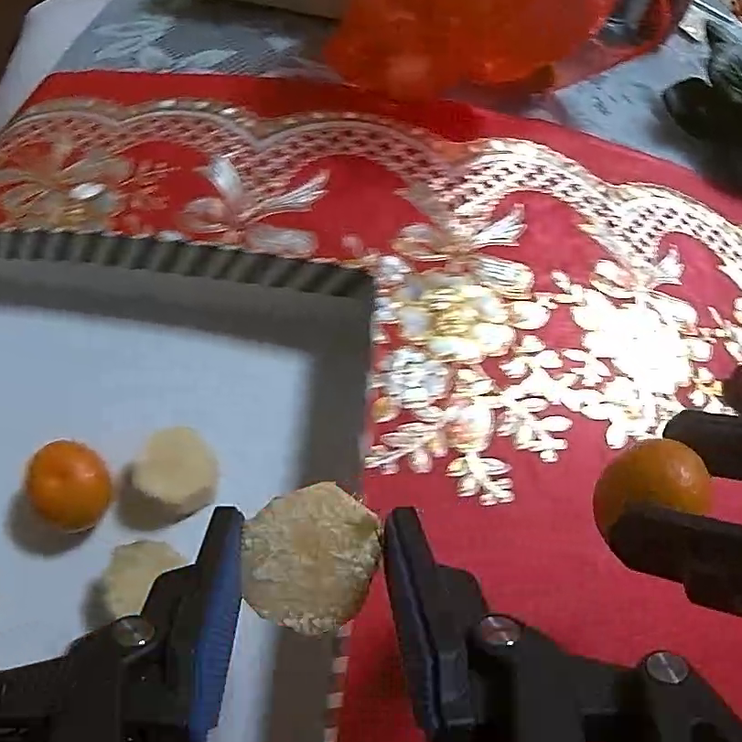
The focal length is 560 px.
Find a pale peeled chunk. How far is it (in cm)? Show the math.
Pixel: (313, 548)
Edges: (243, 530), (370, 578)
Apparent size = sqrt((370 - 243)**2 + (578 - 530)**2) = 136 px
Physical size ~ 2.8 cm
Depth = focal length * physical size / apparent size = 560 * 2.8 / 136 = 11.5 cm
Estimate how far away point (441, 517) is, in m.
0.207
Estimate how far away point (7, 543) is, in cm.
18.7
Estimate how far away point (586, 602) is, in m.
0.194
